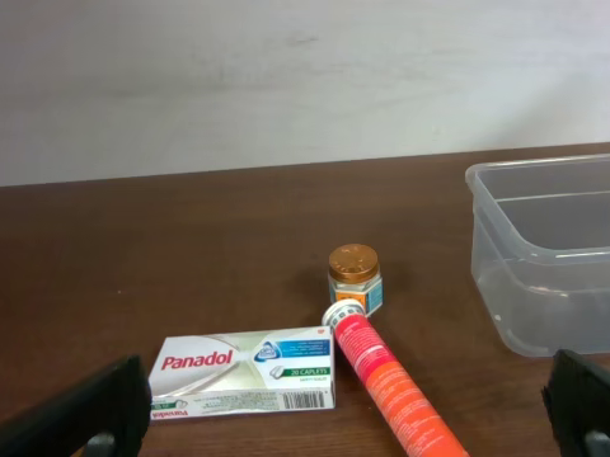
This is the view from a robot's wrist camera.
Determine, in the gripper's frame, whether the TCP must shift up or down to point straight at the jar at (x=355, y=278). down
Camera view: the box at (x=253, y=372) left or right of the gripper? left
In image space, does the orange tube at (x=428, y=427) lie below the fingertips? yes
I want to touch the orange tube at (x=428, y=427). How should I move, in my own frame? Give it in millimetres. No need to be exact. right: 44 mm / down: 124 mm / forward: 84 mm
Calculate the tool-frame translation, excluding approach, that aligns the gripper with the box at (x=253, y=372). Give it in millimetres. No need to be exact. left: 62 mm / down: 127 mm
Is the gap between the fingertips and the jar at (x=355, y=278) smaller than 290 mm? yes
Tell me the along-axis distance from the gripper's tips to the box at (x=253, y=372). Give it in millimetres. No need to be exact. ~127 mm
